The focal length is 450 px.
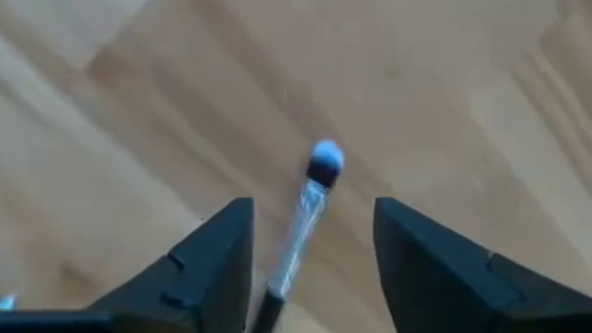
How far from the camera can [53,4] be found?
0.120 metres

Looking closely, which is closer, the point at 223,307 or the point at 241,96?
the point at 223,307

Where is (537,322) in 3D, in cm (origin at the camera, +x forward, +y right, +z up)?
(5.6, 2.9, -1.9)

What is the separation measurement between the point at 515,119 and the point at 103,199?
135 mm

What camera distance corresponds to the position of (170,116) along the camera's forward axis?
0.134 meters

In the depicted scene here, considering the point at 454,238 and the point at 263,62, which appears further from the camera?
the point at 263,62

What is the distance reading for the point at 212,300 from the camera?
0.213 feet

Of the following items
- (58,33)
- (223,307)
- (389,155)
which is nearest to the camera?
(223,307)

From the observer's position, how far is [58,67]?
0.413ft

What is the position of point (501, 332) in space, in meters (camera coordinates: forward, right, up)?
(0.060, 0.026, -0.021)

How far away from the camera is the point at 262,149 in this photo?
0.141 m

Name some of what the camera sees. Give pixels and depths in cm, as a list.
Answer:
- brush (303, 213): 14.8 cm

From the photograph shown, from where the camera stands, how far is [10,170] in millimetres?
135

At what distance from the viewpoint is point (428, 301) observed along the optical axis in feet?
0.263

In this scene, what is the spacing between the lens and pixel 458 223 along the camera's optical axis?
158 millimetres

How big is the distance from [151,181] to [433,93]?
9.3 centimetres

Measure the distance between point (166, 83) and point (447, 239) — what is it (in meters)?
0.089

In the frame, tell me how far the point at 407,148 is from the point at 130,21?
0.093m
